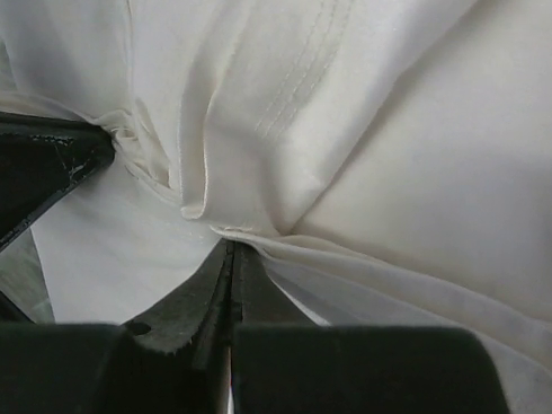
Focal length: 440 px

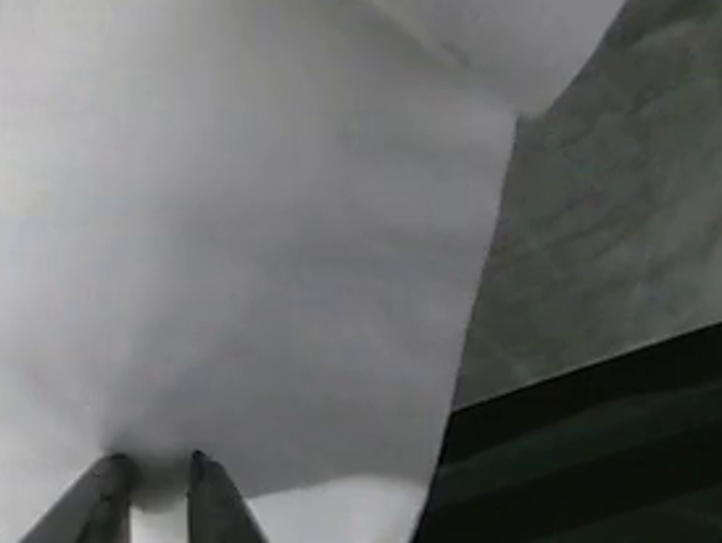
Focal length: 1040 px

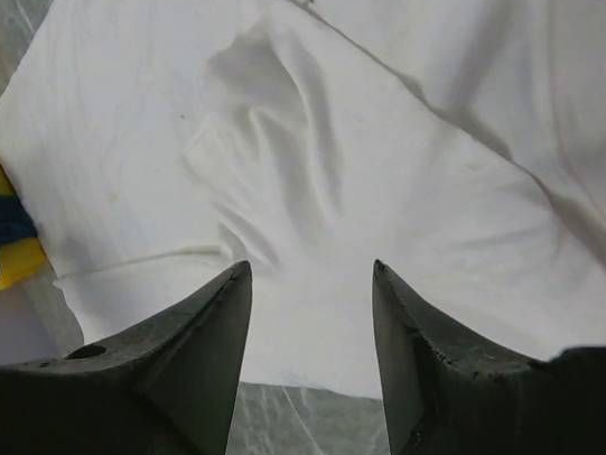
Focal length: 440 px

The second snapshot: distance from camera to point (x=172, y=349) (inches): 5.0
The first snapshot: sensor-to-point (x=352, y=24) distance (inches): 3.7
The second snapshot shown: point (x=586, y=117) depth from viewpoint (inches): 4.9
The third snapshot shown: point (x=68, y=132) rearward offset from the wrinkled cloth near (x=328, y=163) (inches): 7.8
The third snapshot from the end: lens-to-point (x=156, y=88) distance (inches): 5.2
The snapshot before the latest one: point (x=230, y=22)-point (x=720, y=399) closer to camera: point (x=230, y=22)
